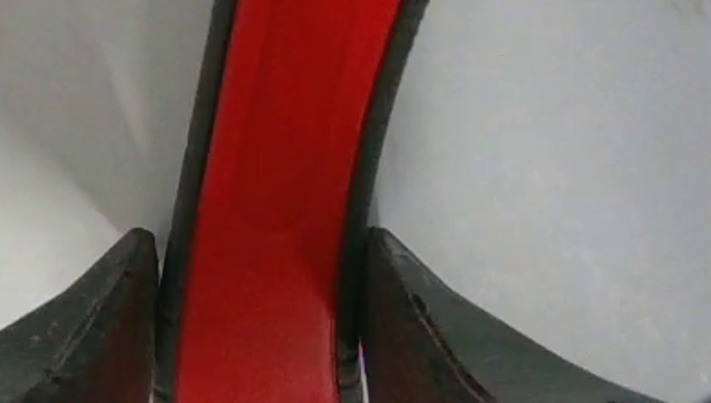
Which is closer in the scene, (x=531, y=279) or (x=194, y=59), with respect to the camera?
(x=194, y=59)

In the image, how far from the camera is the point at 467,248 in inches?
6.18

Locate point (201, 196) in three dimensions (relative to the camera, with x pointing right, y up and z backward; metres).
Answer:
(-0.024, 0.001, -0.121)

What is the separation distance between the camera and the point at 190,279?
0.124 meters

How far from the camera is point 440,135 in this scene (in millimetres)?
147

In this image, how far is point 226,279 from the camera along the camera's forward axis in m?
0.125

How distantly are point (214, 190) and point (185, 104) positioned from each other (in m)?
0.028

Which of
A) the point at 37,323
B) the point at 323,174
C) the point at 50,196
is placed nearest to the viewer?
the point at 37,323

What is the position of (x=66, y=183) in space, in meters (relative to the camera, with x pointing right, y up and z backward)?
(-0.056, 0.003, -0.147)

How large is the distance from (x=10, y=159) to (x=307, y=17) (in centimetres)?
6.9

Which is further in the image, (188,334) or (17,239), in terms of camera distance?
(17,239)

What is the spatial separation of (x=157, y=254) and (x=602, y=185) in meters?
0.083

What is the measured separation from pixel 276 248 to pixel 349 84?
0.093ft

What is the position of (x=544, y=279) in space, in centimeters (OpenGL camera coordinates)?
(3.6, -1.5, -16.1)

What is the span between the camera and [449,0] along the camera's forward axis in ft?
0.446

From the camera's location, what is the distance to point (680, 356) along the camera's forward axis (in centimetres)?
17.0

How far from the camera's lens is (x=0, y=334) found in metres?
0.093

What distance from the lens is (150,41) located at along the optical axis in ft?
0.446

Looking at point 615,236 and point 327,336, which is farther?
point 615,236

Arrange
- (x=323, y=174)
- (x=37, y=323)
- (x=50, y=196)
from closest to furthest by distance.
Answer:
(x=37, y=323) → (x=323, y=174) → (x=50, y=196)

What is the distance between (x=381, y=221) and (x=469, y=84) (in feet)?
0.101

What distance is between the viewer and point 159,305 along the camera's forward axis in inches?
5.19

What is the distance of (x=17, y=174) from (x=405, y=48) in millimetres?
79
